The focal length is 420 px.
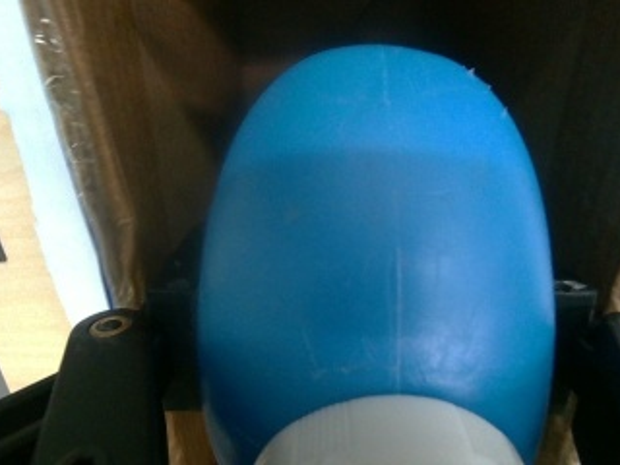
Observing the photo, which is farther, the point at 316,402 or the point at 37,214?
the point at 37,214

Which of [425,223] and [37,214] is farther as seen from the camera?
[37,214]

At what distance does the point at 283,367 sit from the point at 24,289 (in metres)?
0.282

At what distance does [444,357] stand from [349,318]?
15 millimetres

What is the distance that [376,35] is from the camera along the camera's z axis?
0.686 feet

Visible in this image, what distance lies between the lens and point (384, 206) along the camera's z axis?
0.211ft

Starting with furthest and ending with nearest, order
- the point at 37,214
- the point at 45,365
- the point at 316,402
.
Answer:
1. the point at 45,365
2. the point at 37,214
3. the point at 316,402

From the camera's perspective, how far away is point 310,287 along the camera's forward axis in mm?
65

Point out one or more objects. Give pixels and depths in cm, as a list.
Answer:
- blue bottle (380,262): 6.3 cm

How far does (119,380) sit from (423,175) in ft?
0.179

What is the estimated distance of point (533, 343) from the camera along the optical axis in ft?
0.220

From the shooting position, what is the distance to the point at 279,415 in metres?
0.064

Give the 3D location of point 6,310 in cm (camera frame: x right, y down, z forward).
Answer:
(-20.8, 5.4, 28.4)

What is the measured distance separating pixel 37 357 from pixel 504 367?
0.335 meters

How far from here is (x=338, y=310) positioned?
0.063m

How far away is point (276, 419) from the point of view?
0.064 meters

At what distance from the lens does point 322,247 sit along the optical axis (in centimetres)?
6.5

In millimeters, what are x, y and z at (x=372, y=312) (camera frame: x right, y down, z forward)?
(9, 12, 63)
